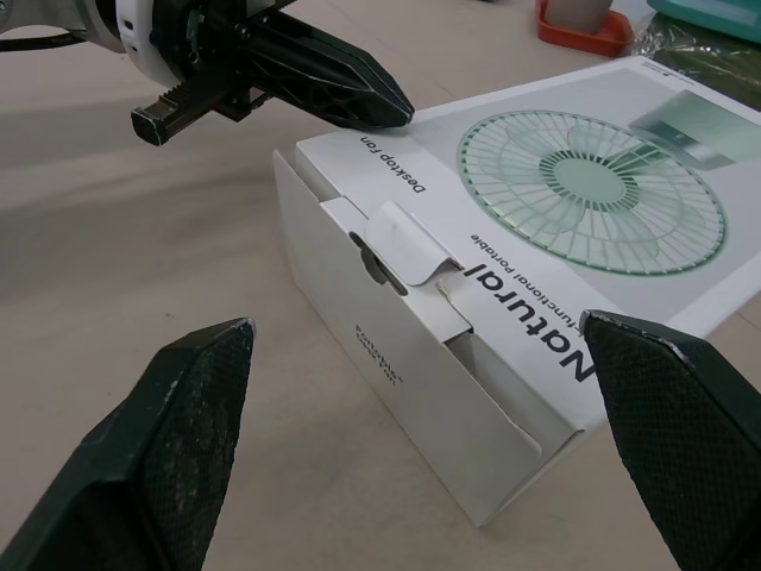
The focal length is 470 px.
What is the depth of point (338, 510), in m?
0.170
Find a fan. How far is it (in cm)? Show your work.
Pixel: (577, 184)
Edge pixels: (458, 148), (725, 237)
Span in pixels = √((725 − 458)² + (237 − 148)²) = 281 px
Real span ≈ 10.7 cm
Distance from the camera = focal length × real span / span in pixels = 470 × 10.7 / 281 = 17.9 cm
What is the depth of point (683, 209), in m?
0.182
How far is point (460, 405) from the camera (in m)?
0.145
